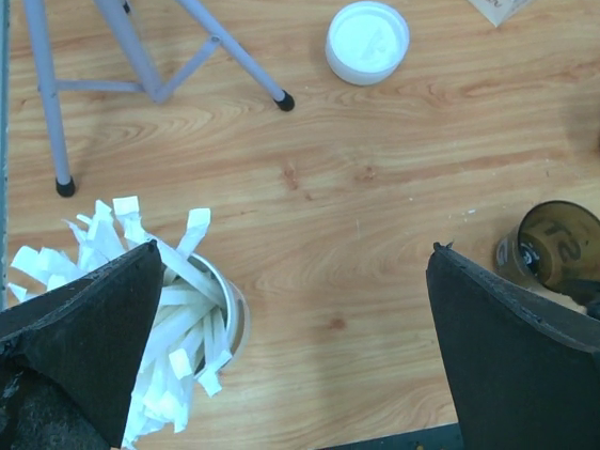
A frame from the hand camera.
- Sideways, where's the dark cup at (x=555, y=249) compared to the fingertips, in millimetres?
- right: 271 millimetres
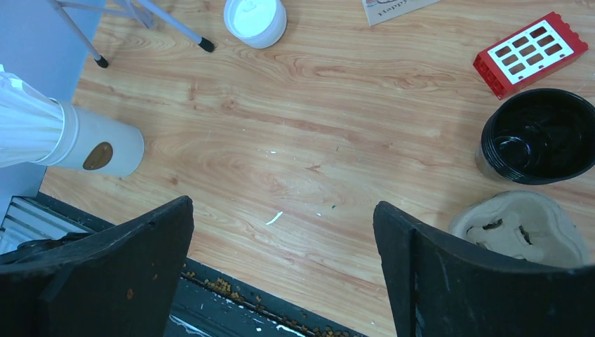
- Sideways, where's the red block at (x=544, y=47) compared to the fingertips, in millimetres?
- right: 312 millimetres
